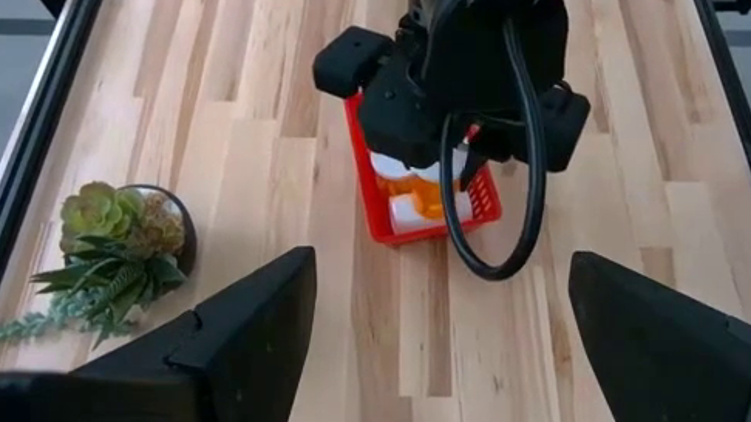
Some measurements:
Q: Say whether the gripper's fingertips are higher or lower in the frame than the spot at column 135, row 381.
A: higher
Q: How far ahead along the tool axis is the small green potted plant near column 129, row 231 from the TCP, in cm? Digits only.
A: 24.5
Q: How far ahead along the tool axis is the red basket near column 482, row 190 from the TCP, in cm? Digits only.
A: 32.3
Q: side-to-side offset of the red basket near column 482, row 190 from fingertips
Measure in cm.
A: 5.8 to the right
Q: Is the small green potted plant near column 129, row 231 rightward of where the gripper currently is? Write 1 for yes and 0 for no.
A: 0
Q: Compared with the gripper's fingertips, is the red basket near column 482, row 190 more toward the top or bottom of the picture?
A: top
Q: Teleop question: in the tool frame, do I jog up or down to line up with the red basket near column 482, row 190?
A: down
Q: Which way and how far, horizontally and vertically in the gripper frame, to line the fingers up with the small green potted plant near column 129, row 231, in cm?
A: 21.9 to the left and 10.1 down
